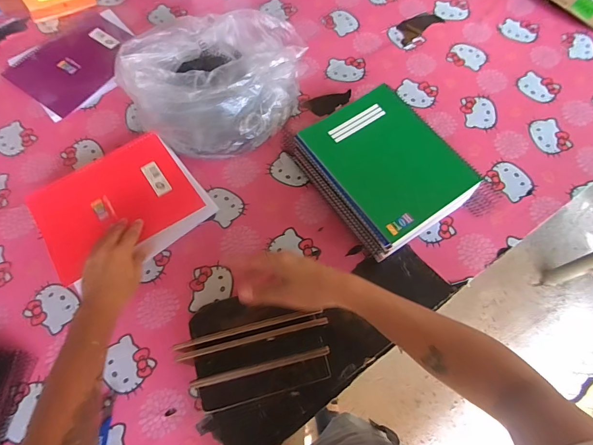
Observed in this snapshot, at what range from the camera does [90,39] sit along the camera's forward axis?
813 millimetres

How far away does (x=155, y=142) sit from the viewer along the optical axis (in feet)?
2.195

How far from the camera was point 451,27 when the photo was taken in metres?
0.883

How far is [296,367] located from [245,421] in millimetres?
108

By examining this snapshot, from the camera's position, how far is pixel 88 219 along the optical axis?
598 mm

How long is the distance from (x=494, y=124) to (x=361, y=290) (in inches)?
21.75

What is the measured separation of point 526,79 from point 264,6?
2.023 feet

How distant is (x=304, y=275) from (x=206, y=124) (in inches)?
14.90

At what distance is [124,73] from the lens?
1.970 feet

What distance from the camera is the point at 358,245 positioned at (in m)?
0.640

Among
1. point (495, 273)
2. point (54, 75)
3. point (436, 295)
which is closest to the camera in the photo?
point (436, 295)

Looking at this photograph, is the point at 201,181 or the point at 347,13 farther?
the point at 347,13

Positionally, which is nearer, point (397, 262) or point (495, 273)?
point (397, 262)

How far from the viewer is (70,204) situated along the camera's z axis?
1.987 ft

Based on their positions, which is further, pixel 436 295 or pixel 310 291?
pixel 436 295

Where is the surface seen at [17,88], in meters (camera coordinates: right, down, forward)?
(-0.599, -0.285, 0.764)

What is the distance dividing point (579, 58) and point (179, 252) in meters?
0.970

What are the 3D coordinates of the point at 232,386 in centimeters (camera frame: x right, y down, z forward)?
(-9.9, 25.3, 54.4)

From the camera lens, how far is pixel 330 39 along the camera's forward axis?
85.5 centimetres

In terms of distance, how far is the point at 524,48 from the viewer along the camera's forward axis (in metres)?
0.860

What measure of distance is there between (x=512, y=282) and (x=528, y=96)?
108.2cm

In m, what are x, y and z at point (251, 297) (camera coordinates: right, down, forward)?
(-0.053, 0.088, 0.421)

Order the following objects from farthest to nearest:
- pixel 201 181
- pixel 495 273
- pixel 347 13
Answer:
pixel 495 273 → pixel 347 13 → pixel 201 181
